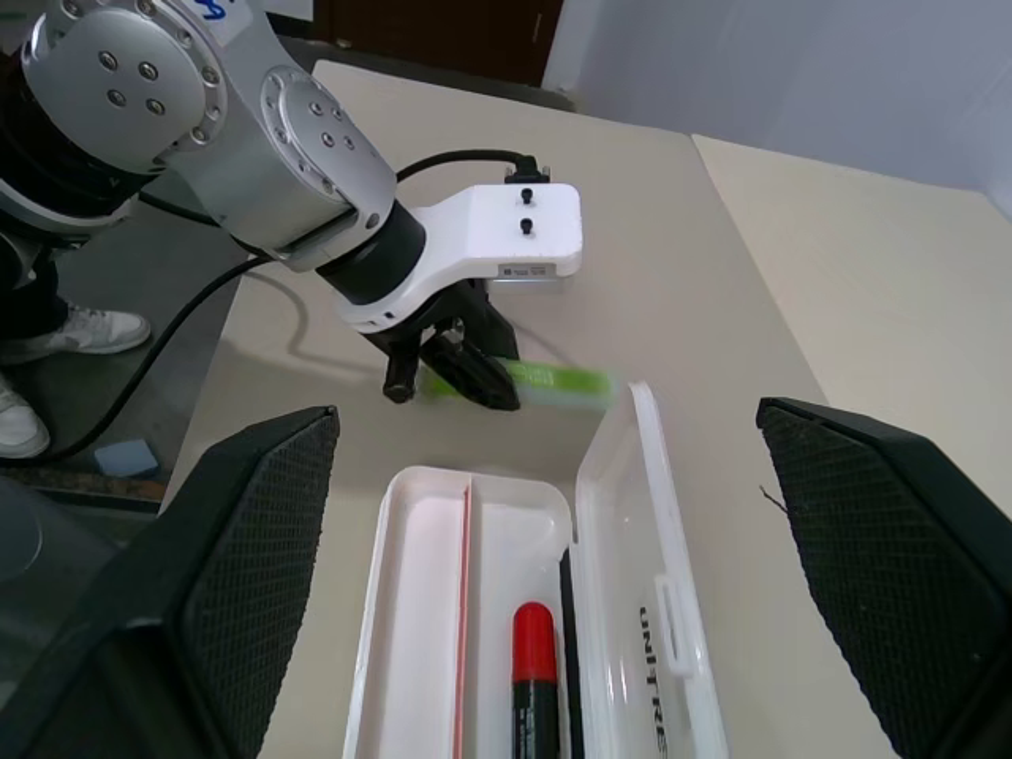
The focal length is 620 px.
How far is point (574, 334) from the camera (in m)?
0.411
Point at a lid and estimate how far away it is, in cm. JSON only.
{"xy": [649, 691], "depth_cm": 20.1}
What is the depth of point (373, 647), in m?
0.245
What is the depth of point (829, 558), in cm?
8.2
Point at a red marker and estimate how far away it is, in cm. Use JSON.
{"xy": [535, 679], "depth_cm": 23.4}
